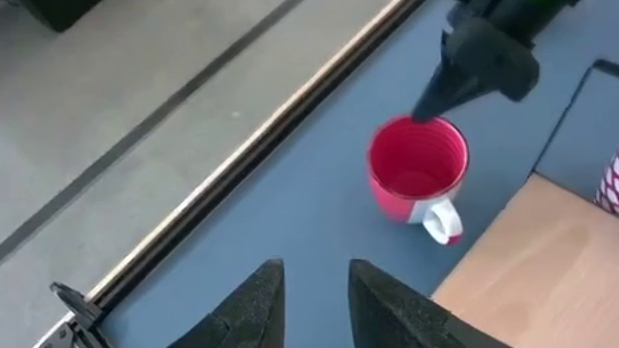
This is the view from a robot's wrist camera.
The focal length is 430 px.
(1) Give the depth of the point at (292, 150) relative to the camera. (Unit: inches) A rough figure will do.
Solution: 22in.
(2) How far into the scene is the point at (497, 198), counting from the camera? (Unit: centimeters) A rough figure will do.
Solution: 47cm.
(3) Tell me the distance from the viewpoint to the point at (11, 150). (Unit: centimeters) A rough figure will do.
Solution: 184cm.
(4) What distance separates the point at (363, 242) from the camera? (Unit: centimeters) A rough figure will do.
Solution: 47cm.
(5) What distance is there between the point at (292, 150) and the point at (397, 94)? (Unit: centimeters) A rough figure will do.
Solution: 15cm.
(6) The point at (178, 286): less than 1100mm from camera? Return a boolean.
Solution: True
